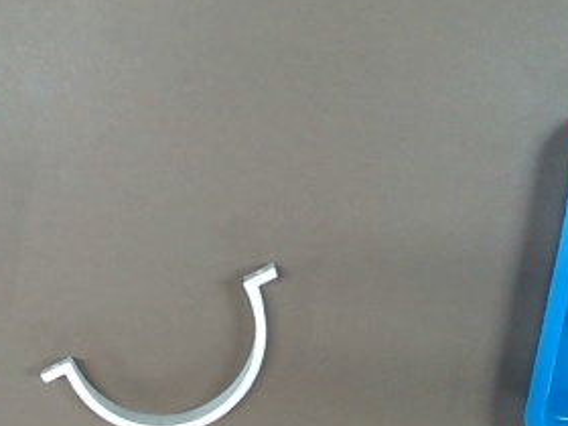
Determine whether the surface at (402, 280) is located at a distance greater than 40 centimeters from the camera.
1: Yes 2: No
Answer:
1
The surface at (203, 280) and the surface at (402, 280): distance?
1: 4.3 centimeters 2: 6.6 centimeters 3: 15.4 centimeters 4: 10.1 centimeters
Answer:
3
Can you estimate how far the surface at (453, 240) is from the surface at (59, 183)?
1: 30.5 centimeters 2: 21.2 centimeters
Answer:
1
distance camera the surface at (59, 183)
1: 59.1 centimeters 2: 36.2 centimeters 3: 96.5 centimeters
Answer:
1
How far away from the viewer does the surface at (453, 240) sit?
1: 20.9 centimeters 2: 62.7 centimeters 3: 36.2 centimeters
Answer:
2
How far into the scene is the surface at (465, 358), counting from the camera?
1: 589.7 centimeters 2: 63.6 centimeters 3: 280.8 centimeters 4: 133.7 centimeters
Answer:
2
